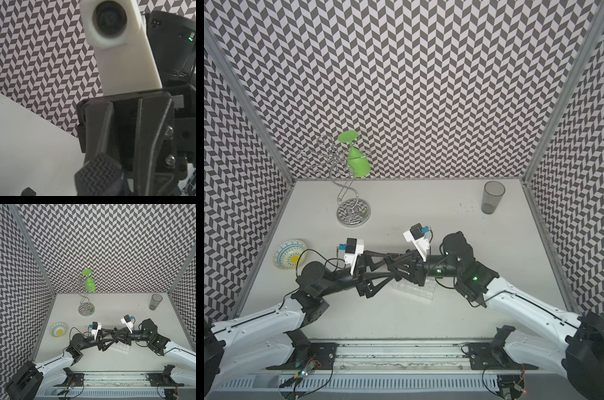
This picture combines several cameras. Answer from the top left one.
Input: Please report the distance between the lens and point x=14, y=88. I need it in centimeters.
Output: 75.0 cm
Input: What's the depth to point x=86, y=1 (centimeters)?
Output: 12.5 cm
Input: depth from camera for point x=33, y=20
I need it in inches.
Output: 27.3 in
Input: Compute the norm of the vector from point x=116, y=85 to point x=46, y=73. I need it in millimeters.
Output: 617 mm
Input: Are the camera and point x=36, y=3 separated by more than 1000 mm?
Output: no
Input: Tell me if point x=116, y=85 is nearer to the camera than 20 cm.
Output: yes
